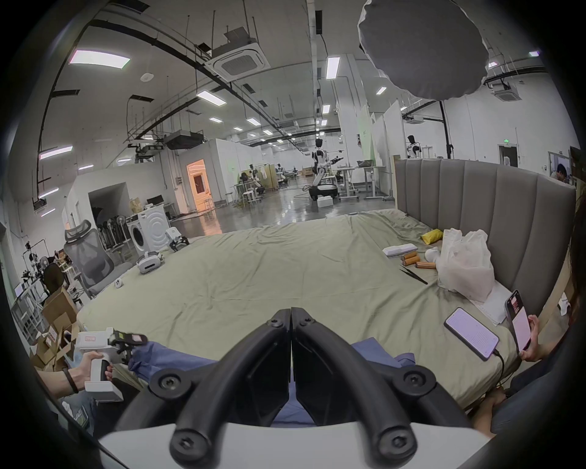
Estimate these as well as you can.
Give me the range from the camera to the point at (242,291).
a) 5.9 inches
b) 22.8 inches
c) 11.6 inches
b

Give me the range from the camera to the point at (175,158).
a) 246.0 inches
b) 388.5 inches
a

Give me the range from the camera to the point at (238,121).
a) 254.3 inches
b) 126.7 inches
a

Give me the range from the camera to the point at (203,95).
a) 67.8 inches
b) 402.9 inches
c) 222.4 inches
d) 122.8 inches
d

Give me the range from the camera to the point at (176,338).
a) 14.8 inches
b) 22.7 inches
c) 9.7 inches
a

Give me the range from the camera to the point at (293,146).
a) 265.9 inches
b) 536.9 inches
a

